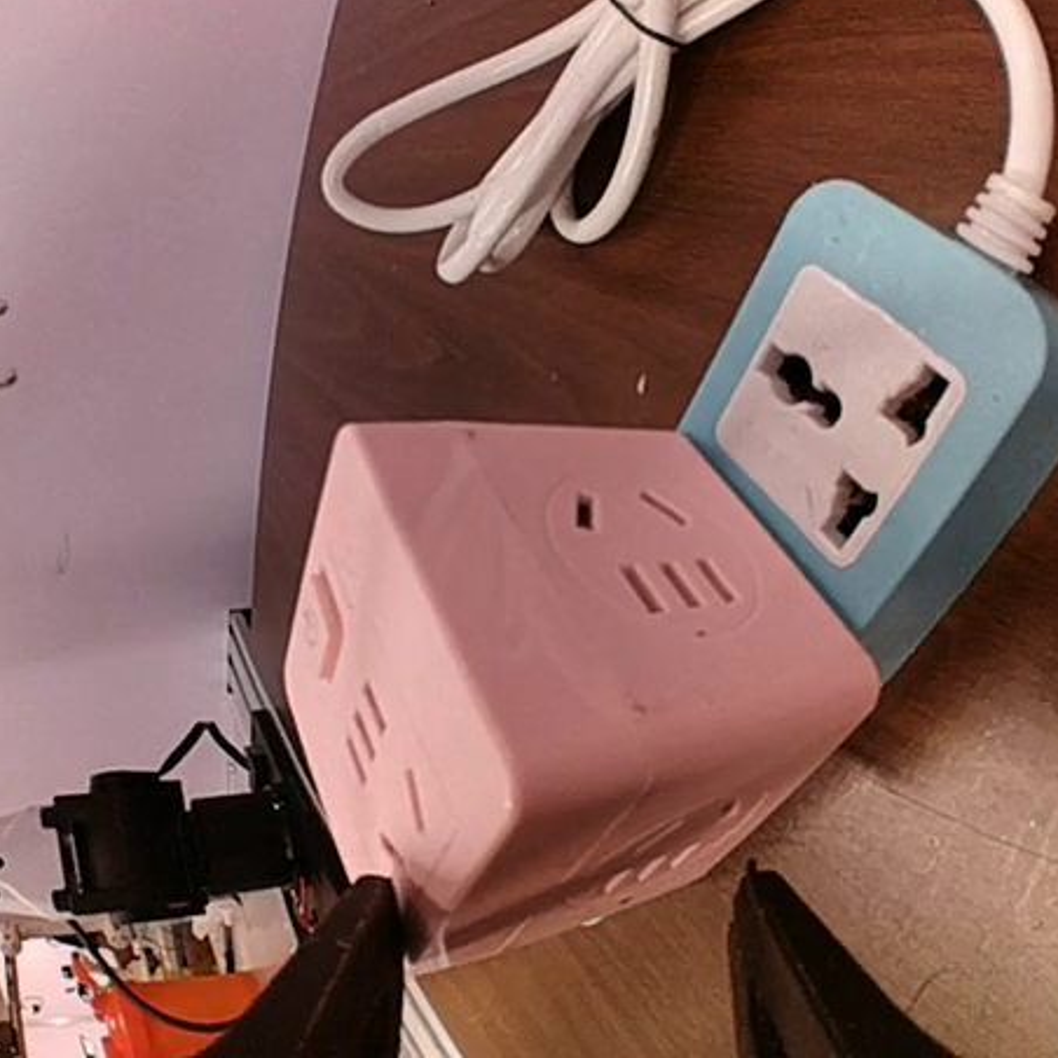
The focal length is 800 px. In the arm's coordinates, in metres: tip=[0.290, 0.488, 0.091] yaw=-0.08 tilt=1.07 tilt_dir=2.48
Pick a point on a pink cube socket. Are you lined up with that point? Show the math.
Pink cube socket: pixel (544, 684)
Where the gripper would land if lowered straight down: (567, 916)
Error right in the picture: about 0.010 m, ignoring height (the point only appears left of the landing spot because of the viewpoint)
Error up in the picture: about 0.033 m
Picture right, in the arm's axes = (cos(yaw), sin(yaw)) = (cos(-0.08), sin(-0.08)) = (0.997, -0.080)
Picture up, in the arm's axes = (-sin(yaw), cos(yaw)) = (0.080, 0.997)
Move = error right * picture right + error up * picture up = 0.010 * (0.997, -0.080) + 0.033 * (0.080, 0.997) = (0.013, 0.032) m
Target = tip + move = (0.290, 0.488) + (0.013, 0.032) = (0.303, 0.520) m
Distance to move = sqrt(0.013^2 + 0.032^2) = 0.035 m
Lined up (within 0.02 m)? 0.035 >= 0.02, so no
